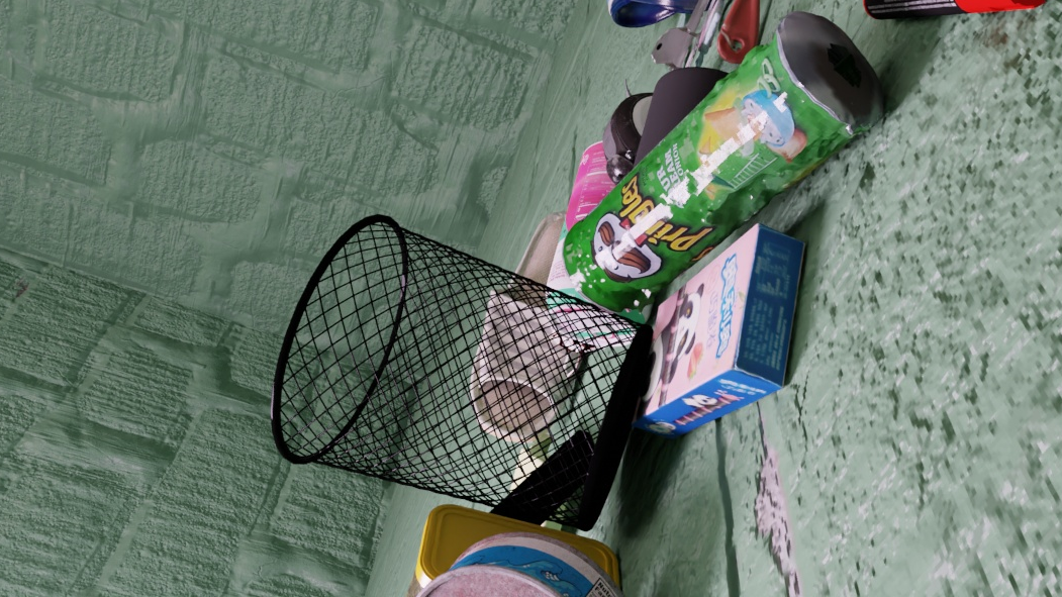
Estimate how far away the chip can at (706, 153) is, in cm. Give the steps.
Opposite edges: (588, 299), (854, 42)
Physical size parallel to the image plane ≈ 21.3 cm
Apparent size = sqrt((854 - 588)^2 + (299 - 42)^2) = 370 px
Focal length ≈ 930 px
Depth = focal length * physical size / apparent size = 930 * 21.3 / 370 = 53.5 cm
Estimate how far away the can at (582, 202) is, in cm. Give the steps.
Opposite edges: (595, 142), (626, 347)
Physical size parallel to the image plane ≈ 17.5 cm
Apparent size = sqrt((626 - 595)^2 + (347 - 142)^2) = 207 px
Depth = focal length * physical size / apparent size = 930 * 17.5 / 207 = 78.6 cm
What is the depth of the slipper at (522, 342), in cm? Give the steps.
Opposite edges: (562, 213), (507, 440)
Physical size parallel to the image plane ≈ 24.3 cm
Apparent size = sqrt((562 - 507)^2 + (440 - 213)^2) = 234 px
Depth = focal length * physical size / apparent size = 930 * 24.3 / 234 = 96.6 cm
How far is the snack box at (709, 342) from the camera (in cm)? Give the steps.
Opposite edges: (754, 226), (715, 419)
Physical size parallel to the image plane ≈ 11.7 cm
Apparent size = sqrt((754 - 715)^2 + (419 - 226)^2) = 197 px
Depth = focal length * physical size / apparent size = 930 * 11.7 / 197 = 55.2 cm
